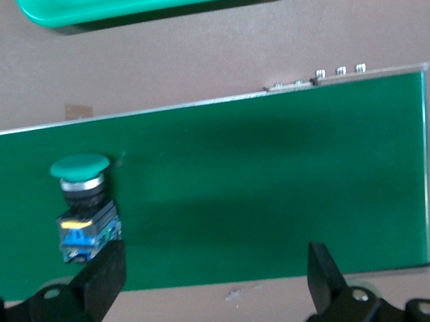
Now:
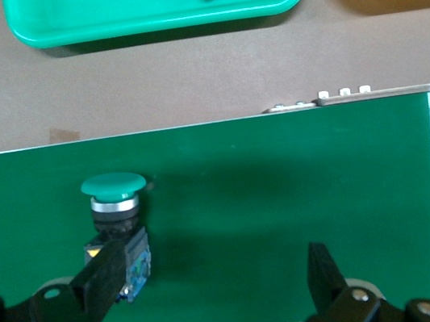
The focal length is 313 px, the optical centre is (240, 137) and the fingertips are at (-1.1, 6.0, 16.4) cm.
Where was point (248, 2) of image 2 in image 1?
out of view
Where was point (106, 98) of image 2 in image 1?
[115, 74]
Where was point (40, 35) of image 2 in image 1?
[48, 14]
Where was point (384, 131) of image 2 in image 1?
[376, 110]
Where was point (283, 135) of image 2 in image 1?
[280, 114]
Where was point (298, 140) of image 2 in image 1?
[294, 118]
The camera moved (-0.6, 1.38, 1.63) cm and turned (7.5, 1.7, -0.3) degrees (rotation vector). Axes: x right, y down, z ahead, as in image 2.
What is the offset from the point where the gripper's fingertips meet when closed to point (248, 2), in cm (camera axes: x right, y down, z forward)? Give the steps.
Match in image 1: out of view, so can't triangulate
Depth ≈ 26.5 cm
Right of the camera = (x - centre x) · depth / focal length = (248 - 240) · 26.5 / 313 = 0.7 cm
Down from the camera = (y - centre y) · depth / focal length = (2 - 137) · 26.5 / 313 = -11.4 cm
Offset = (right, down, depth) - fingertips = (0.7, -11.4, 26.5) - (-1.1, 6.0, 16.4) = (1.8, -17.4, 10.1) cm
Between the fingers? no
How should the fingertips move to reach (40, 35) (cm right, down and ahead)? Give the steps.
Match in image 1: (48, 14)
Lens distortion: small
Without the rotation = (48, 14) rotated by (-7.5, -1.7, 0.3) degrees = (44, 56)
Parallax in y = 56 - 35 = 21 px
Pixels from centre = 56 - 137 = -81 px
Depth = (focal length · move down - pixels from centre · move ahead) / parallax = (313 · 1.38 - (-81) · 1.63) / 21 = (431.94 - (-132.03)) / 21 = 563.97 / 21 = 26.9 cm
Right of the camera ≈ -17.3 cm
Down from the camera ≈ -8.9 cm
Offset = (right, down, depth) - fingertips = (-17.3, -8.9, 26.9) - (-1.1, 6.0, 16.4) = (-16.2, -14.9, 10.5) cm
Between the fingers? no
